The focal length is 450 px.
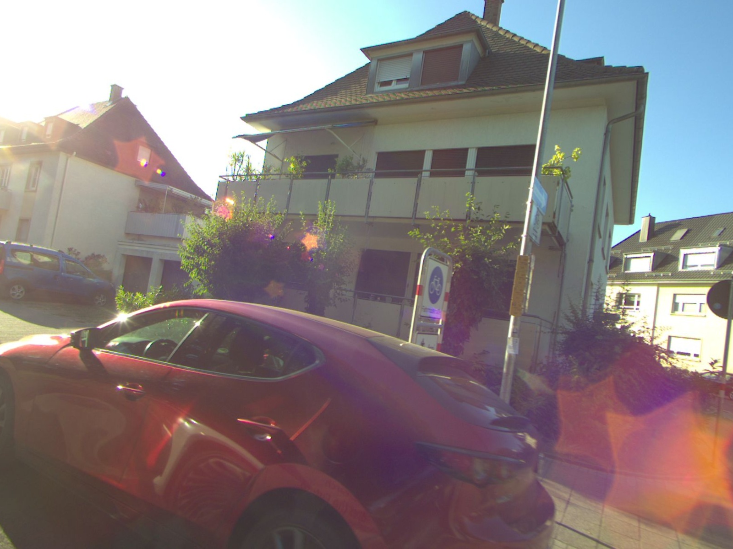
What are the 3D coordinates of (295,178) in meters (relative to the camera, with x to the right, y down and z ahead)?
(-1.87, -2.43, 11.93)

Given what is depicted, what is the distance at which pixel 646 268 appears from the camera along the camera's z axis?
38685mm

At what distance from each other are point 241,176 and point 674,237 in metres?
40.5

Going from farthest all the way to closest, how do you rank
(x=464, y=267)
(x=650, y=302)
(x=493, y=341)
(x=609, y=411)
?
(x=650, y=302) > (x=493, y=341) > (x=464, y=267) > (x=609, y=411)

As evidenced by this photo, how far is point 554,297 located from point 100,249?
79.5 ft

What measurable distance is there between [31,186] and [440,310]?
27.8m

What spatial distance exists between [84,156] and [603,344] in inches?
1010

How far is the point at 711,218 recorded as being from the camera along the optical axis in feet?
128

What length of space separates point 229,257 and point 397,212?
3.83 m

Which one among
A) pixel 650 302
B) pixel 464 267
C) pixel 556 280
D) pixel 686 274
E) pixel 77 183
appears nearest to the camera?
pixel 464 267

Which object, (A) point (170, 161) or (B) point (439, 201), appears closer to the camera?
(B) point (439, 201)

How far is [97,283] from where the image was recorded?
16294 millimetres

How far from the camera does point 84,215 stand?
24145 mm

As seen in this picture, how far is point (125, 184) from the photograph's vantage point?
85.2 feet

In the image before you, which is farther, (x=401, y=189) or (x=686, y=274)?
(x=686, y=274)

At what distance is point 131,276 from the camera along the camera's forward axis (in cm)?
1905

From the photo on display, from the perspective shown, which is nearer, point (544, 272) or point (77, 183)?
point (544, 272)

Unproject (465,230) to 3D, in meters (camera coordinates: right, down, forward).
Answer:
(2.12, -0.92, 9.86)

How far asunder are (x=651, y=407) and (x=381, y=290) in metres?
6.81

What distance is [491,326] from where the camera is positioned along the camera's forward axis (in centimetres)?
888

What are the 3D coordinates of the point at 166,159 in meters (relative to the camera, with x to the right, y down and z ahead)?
(-13.20, -7.32, 29.63)

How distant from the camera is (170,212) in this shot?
94.2 ft

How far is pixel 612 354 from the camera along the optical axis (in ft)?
22.9
